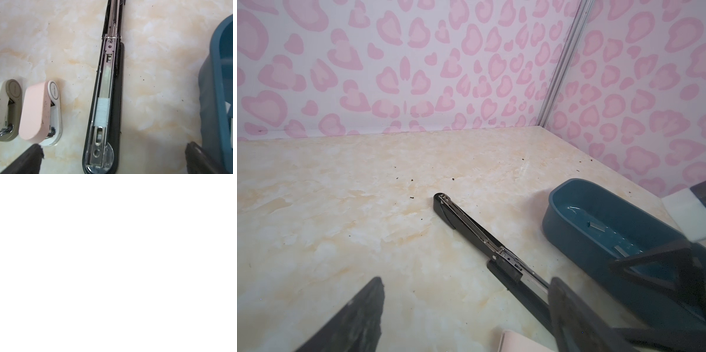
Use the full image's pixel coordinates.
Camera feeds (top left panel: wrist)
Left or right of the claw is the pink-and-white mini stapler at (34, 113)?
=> left
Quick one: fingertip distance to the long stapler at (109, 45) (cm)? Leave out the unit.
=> 11.5
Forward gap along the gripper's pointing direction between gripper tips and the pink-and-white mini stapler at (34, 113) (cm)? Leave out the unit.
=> 4.8
